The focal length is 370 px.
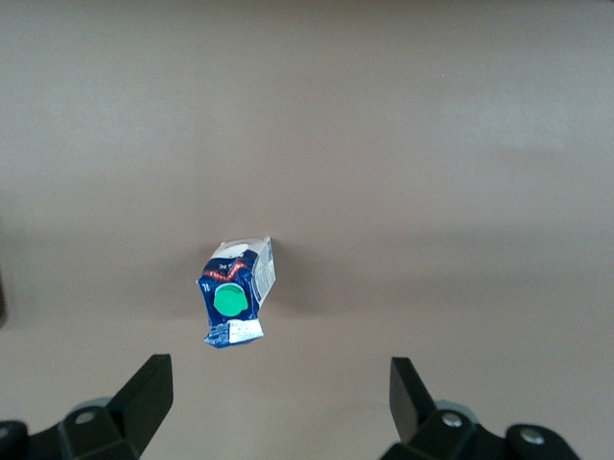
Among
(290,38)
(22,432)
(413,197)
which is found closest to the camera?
(22,432)

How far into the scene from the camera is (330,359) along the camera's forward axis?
23.73 inches

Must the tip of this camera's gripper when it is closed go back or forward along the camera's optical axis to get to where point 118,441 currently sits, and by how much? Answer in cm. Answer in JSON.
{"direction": "back", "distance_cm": 6.7}

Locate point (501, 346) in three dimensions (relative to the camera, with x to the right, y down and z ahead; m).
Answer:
(0.316, 0.190, 0.607)

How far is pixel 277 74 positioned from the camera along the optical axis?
0.515 m

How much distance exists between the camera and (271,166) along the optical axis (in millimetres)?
540

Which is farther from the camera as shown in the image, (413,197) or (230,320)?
(413,197)

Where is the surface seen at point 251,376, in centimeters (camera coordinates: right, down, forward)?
(-9.4, 23.7, 60.6)

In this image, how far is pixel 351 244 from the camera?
1.857 ft

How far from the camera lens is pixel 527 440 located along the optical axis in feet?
0.311

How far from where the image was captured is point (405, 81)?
0.521 metres

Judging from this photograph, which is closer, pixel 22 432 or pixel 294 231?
pixel 22 432

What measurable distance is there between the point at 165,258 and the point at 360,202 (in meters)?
0.306

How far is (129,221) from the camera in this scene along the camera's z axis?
21.66 inches

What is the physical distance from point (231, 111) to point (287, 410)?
486 millimetres

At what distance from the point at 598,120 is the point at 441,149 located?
0.235 meters

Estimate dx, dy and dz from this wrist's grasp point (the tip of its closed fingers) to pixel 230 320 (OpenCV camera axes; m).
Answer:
(-0.070, 0.032, 0.217)

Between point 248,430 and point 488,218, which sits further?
point 248,430

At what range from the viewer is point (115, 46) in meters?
0.502

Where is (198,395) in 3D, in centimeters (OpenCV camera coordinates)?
(-18.4, 27.1, 61.1)

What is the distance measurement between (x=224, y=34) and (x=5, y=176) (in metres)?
0.376

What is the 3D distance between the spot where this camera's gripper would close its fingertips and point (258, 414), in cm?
52.5

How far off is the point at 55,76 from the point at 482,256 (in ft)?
2.206

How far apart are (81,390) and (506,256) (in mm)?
718

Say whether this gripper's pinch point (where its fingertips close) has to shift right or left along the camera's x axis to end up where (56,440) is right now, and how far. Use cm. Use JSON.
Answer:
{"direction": "left", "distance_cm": 6.1}

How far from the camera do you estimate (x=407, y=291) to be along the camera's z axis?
1.914 ft

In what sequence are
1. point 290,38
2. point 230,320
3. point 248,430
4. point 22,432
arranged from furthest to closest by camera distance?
point 248,430
point 290,38
point 230,320
point 22,432
